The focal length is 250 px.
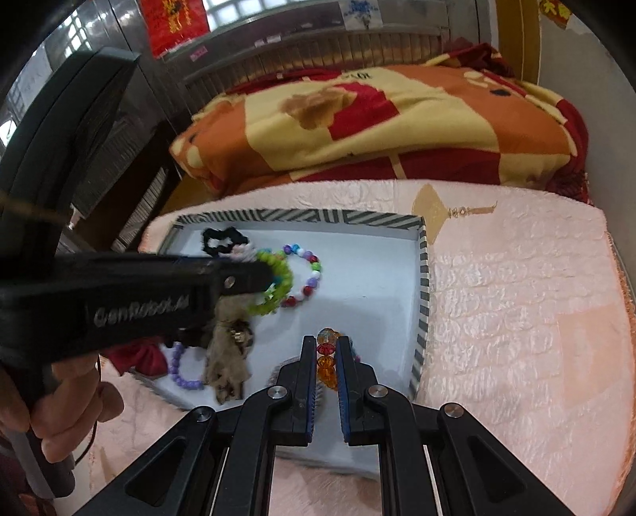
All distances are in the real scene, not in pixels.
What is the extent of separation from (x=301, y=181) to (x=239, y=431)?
29.0cm

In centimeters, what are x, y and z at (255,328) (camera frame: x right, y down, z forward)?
(-6.4, 4.7, 23.2)

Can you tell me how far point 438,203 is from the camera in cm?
24.6

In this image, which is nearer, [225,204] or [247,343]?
[247,343]

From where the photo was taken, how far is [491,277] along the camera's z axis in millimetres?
207

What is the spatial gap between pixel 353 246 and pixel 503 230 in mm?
181

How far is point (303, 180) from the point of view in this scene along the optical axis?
292 millimetres

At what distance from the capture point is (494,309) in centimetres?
19.2

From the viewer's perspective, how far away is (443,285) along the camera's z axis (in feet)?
0.707

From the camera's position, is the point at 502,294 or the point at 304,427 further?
the point at 502,294

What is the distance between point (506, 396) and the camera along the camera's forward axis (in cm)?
15.0

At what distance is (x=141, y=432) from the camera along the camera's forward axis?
0.194 m

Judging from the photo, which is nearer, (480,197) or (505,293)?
(505,293)

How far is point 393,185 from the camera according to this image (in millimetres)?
260

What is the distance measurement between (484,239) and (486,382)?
0.499 ft

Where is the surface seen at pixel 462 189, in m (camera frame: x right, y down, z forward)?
(0.170, -0.110, 0.242)

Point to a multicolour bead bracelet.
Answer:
(306, 278)

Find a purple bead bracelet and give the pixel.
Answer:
[179,369]

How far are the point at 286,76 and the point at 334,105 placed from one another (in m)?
0.266
